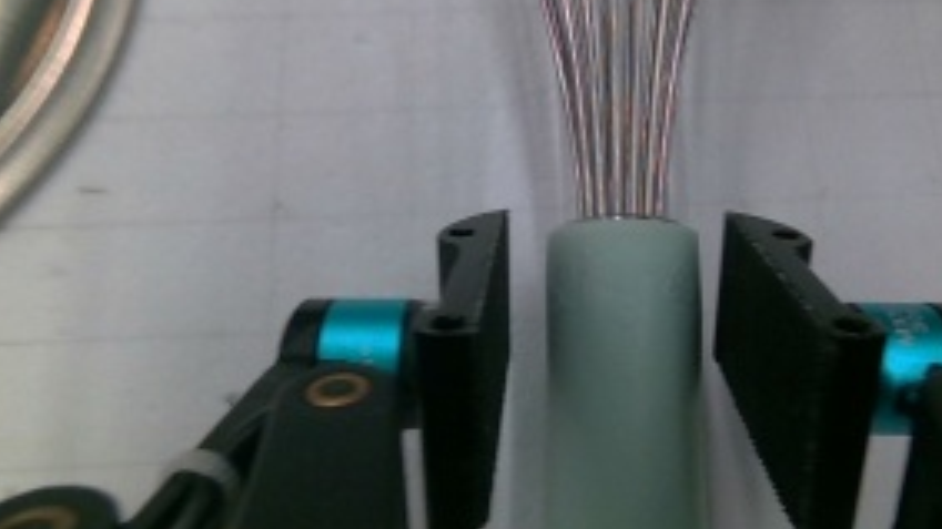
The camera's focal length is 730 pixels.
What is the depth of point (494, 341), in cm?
8.3
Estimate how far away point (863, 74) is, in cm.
13.5
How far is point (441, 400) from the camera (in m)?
0.072
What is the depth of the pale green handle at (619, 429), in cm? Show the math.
Actual size ≈ 1.7 cm
Endpoints: (550, 429), (697, 429)
Size in pixels = 697 − 550 = 147 px
Distance from the camera = focal length × actual size / size in pixels = 730 × 1.7 / 147 = 8.4 cm
